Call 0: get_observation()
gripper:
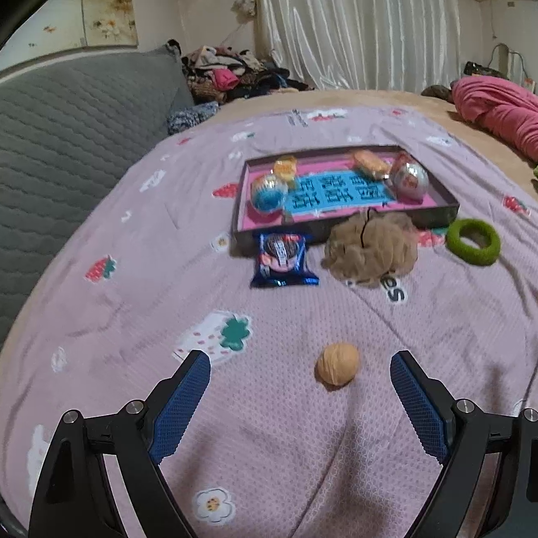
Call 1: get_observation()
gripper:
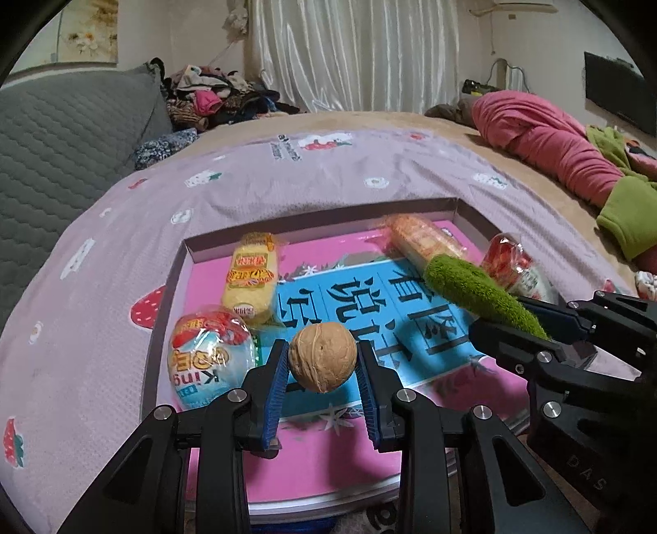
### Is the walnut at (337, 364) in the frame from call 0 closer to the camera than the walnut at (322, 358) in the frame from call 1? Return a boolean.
False

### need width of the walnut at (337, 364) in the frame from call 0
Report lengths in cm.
3.2 cm

